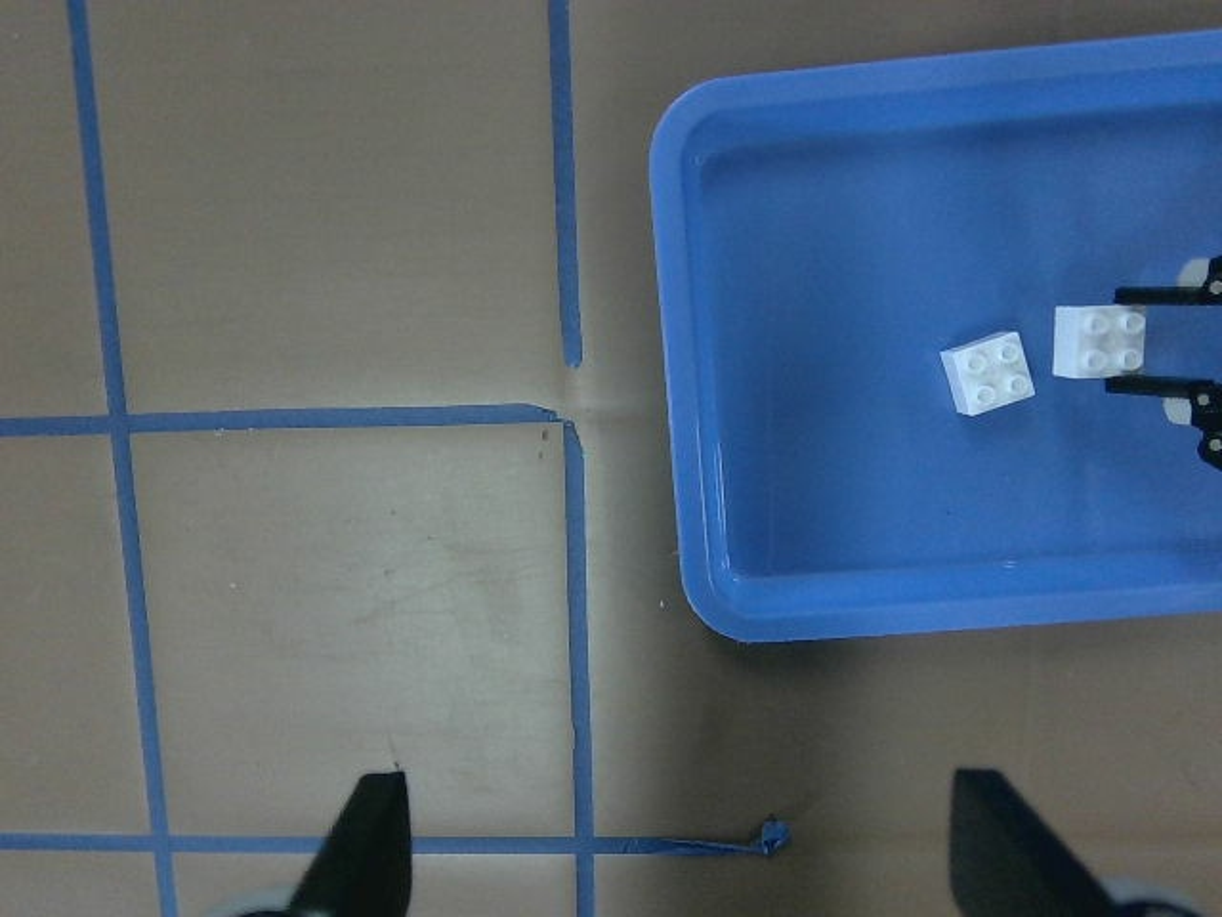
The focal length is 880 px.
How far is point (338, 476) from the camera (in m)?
0.468
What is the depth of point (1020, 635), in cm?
46.2
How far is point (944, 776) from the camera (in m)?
0.475
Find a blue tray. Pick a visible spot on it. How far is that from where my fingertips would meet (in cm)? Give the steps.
Where the fingertips would meet: pixel (684, 778), depth ≈ 16.0 cm
Blue tray: pixel (867, 218), depth ≈ 43.6 cm
Ahead = object depth − fingertip depth = 43.6 − 16.0 = 27.6 cm
Right of the fingertips ≈ 11.1 cm
Down from the fingertips ≈ -17.6 cm
Straight-line distance = √(ahead² + right² + down²) = √(27.6² + 11.1² + (-17.6)²) = 34.6 cm
